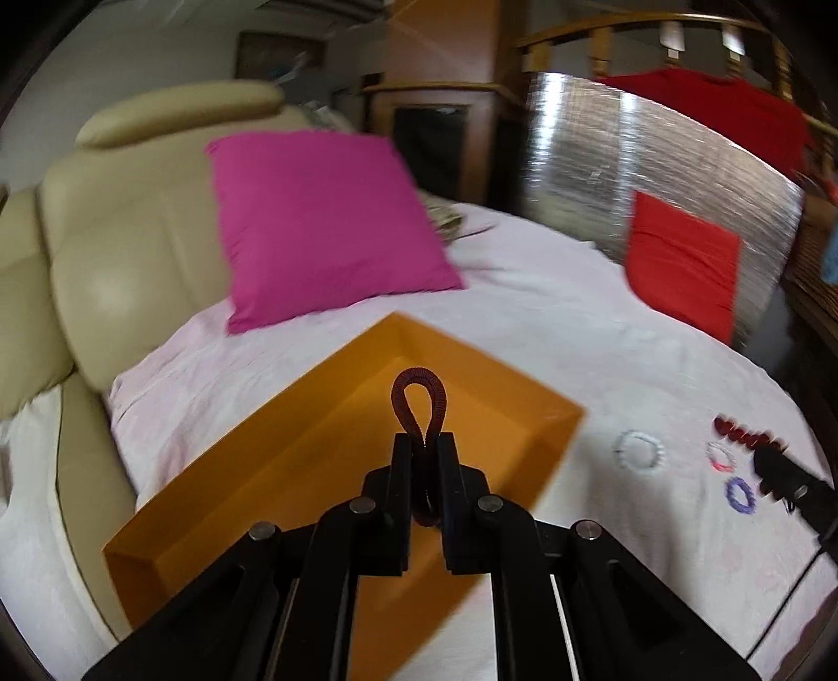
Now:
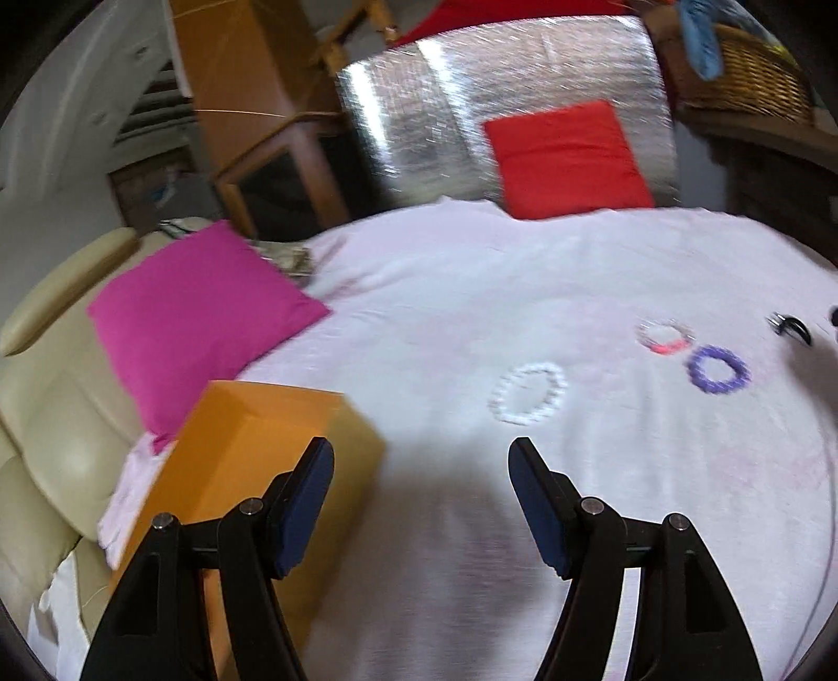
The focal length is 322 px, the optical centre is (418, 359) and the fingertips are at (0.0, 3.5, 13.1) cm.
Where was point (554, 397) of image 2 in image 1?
[656, 465]
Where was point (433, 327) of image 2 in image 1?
[575, 361]
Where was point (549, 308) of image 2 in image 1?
[658, 396]
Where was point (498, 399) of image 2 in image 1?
[621, 449]
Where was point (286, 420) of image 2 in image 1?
[462, 387]
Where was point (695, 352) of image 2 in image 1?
[732, 478]
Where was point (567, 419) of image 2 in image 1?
[660, 484]
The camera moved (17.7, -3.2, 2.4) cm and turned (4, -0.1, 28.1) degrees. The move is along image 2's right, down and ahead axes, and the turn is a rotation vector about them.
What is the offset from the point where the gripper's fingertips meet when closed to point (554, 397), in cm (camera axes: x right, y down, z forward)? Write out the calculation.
Match in image 1: (656, 465)
Lens distortion: too large to triangulate
Estimated depth: about 23.3 cm
Right of the camera: about 10.5 cm
Down from the camera: about 2.9 cm
From the fingertips = (right, down, depth) - fingertips = (10.5, 2.9, 23.3) - (0.0, 3.5, 13.1) = (10.5, -0.6, 10.2) cm
If I closed now, would that point be between the fingertips? no
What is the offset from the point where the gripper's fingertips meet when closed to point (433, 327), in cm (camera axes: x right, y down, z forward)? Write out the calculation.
Match in image 1: (575, 361)
Lens distortion: too large to triangulate
Estimated depth: about 37.3 cm
Right of the camera = (x - centre x) * depth / focal length = (433 - 418) * 37.3 / 322 = 1.7 cm
Down from the camera = (y - centre y) * depth / focal length = (327 - 359) * 37.3 / 322 = -3.7 cm
From the fingertips = (right, down, depth) - fingertips = (1.7, -3.7, 37.3) - (0.0, 3.5, 13.1) = (1.7, -7.2, 24.2) cm
If I closed now, would that point be between the fingertips? no
